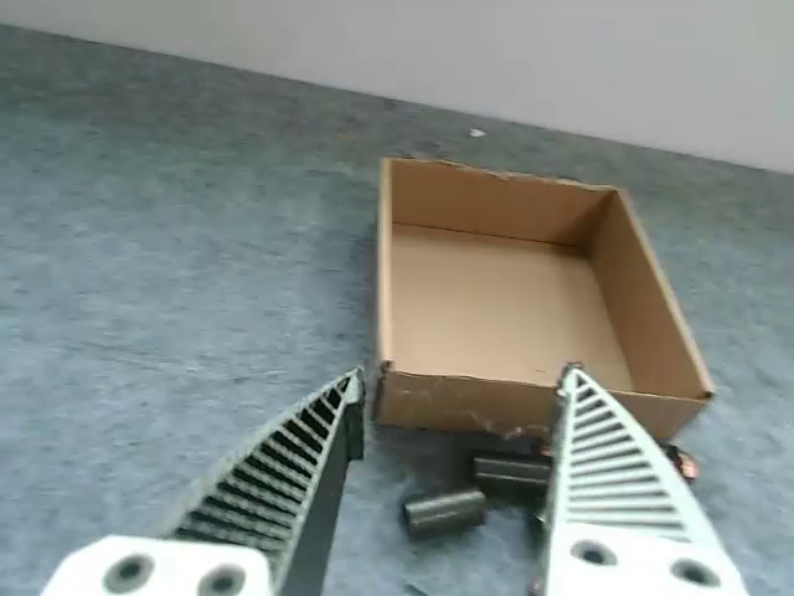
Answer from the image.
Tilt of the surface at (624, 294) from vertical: 1 degree
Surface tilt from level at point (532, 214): 87 degrees
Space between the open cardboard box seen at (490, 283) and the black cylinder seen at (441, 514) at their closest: 3 centimeters
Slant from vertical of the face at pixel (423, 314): 89 degrees
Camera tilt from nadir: 42 degrees
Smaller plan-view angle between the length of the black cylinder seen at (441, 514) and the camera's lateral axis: 12 degrees
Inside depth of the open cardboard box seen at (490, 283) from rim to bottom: 5 centimeters
